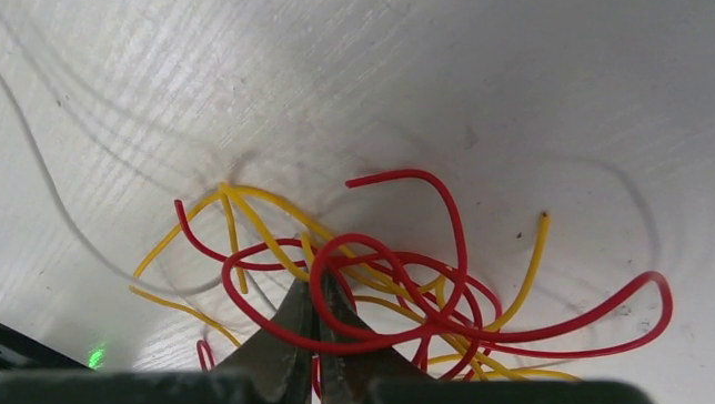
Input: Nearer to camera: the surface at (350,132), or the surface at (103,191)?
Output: The surface at (350,132), by the look of it.
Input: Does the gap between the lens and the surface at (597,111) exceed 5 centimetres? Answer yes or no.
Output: Yes
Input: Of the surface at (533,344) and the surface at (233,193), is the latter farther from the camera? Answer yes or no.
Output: No
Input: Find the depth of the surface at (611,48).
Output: I'd say 8.4 centimetres.
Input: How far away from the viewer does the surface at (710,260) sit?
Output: I'd estimate 11.4 centimetres.
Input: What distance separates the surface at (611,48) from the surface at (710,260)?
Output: Roughly 6.2 centimetres in a straight line.
